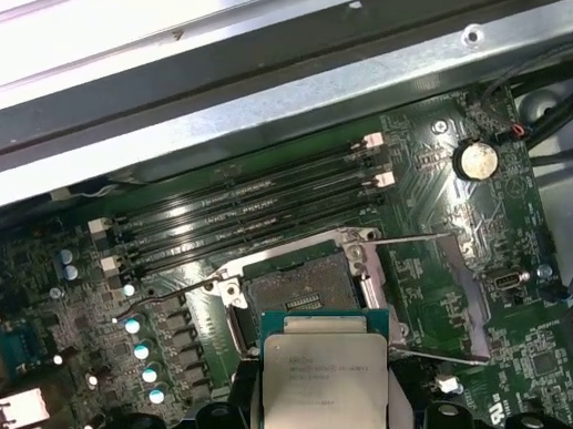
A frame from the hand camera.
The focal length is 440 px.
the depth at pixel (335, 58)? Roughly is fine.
9 cm from the camera.

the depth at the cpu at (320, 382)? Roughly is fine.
15 cm from the camera.

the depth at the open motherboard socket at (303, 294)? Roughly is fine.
24 cm from the camera.

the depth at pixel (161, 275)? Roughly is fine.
25 cm from the camera.

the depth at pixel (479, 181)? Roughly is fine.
24 cm from the camera.

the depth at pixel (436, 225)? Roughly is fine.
24 cm from the camera.

